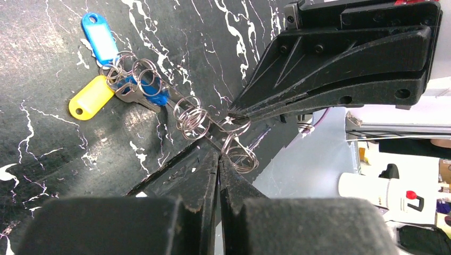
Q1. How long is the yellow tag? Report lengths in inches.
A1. 1.6 inches

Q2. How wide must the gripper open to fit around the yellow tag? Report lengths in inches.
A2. 0.9 inches

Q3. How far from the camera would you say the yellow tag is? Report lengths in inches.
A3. 7.9 inches

